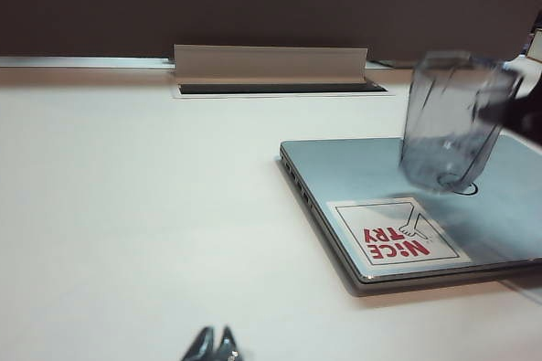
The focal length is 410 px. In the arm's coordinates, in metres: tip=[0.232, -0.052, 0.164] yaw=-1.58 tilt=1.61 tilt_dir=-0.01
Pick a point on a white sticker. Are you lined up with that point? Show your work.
White sticker: pixel (395, 233)
Spot straight below the gripper: below the image
Offset right in the image: about 0.133 m
Offset up in the image: about 0.230 m
Image right, in the arm's axes = (cos(yaw), sin(yaw)) = (cos(-1.58), sin(-1.58)) = (-0.009, -1.000)
Image up, in the arm's axes = (-sin(yaw), cos(yaw)) = (1.000, -0.009)
Move = offset right * image right + offset up * image up = 0.133 * (-0.009, -1.000) + 0.230 * (1.000, -0.009) = (0.229, -0.135) m
Target = tip + move = (0.232, -0.052) + (0.229, -0.135) = (0.461, -0.187) m
Length of the move = sqrt(0.229^2 + (-0.135)^2) = 0.266 m
Lined up (within 0.02 m)? 0.266 >= 0.02, so no
